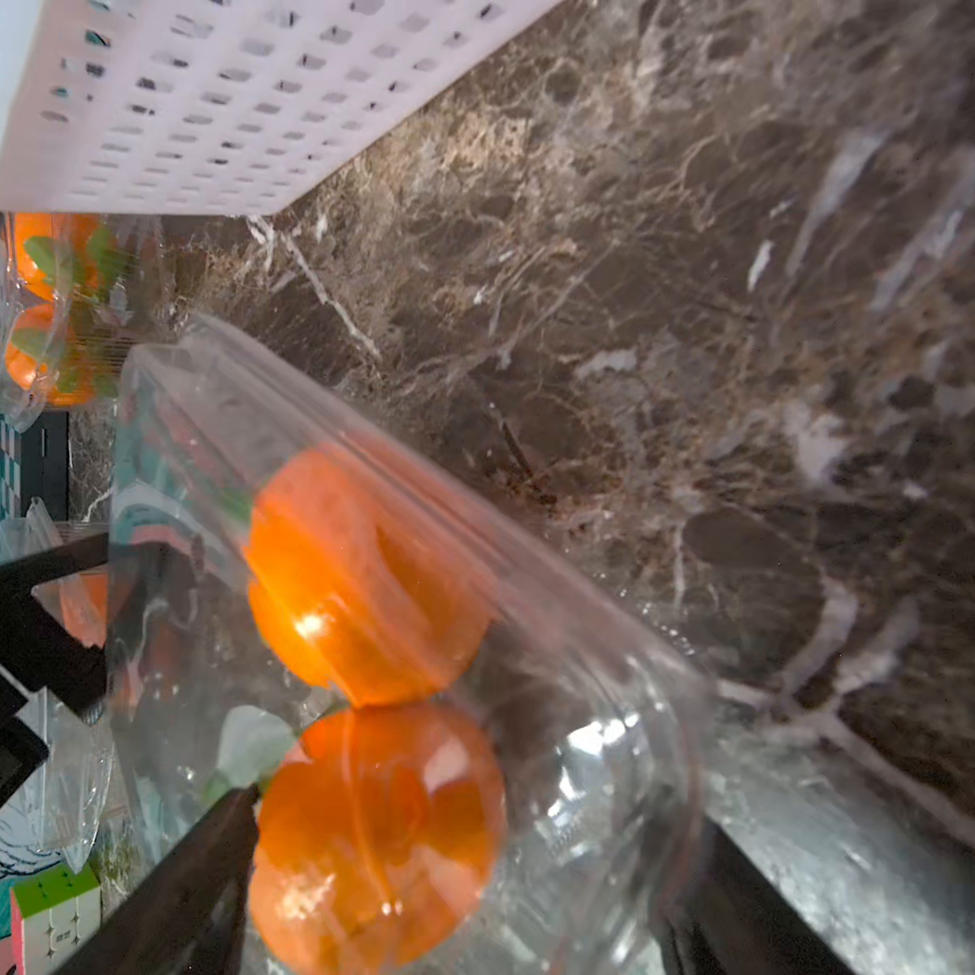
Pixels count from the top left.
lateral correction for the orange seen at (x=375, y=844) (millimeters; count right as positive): -13
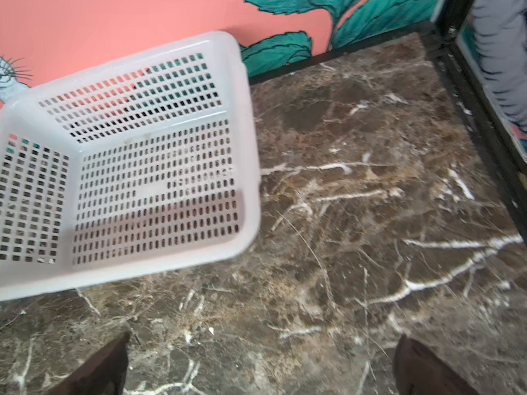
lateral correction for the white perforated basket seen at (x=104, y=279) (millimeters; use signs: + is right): -153
